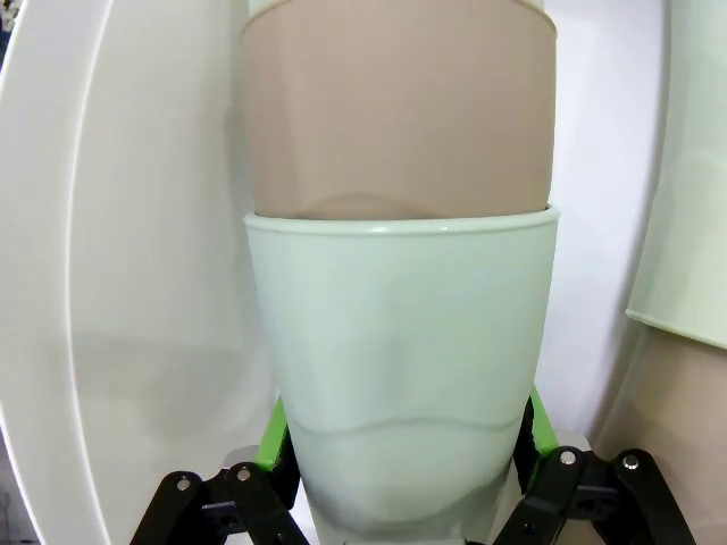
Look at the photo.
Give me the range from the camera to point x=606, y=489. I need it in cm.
8.1 cm
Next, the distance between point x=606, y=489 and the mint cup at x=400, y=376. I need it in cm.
6.3 cm
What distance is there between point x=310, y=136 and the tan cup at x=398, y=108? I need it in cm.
1.6 cm
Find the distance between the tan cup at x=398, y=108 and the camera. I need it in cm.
6.2 cm
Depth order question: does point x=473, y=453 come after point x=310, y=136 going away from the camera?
yes
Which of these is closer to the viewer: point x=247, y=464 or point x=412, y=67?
point x=412, y=67
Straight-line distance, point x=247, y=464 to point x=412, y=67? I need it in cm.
9.9 cm
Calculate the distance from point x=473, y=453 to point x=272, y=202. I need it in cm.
7.1 cm
